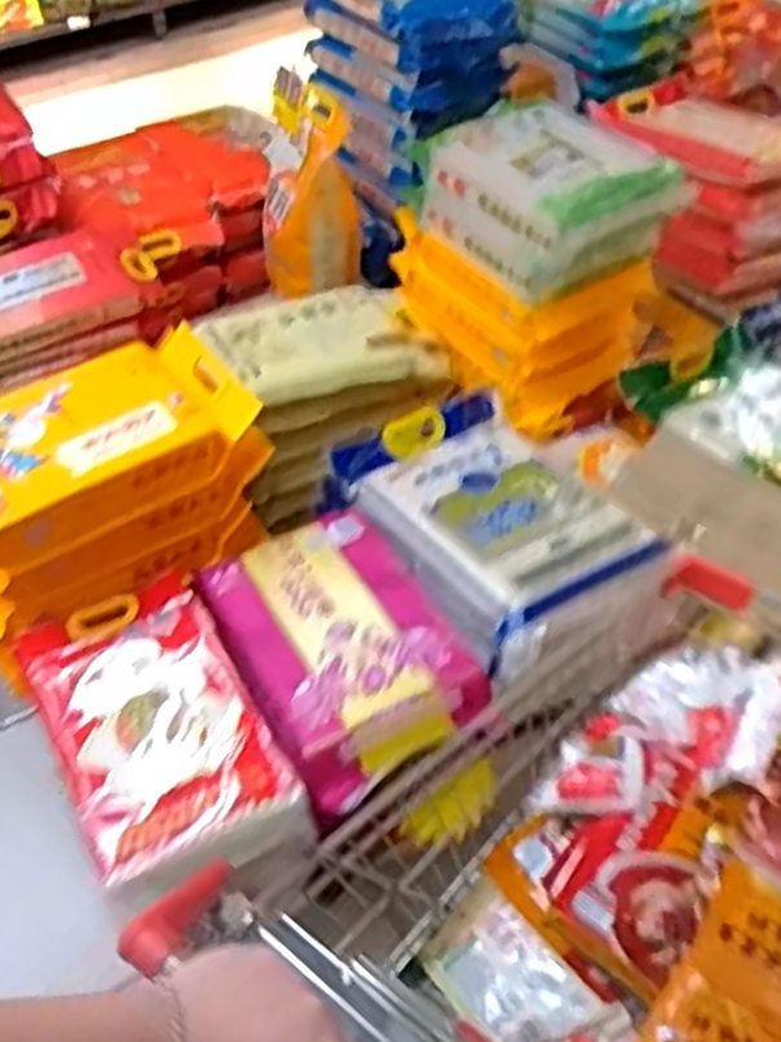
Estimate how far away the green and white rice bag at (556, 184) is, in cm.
148.1
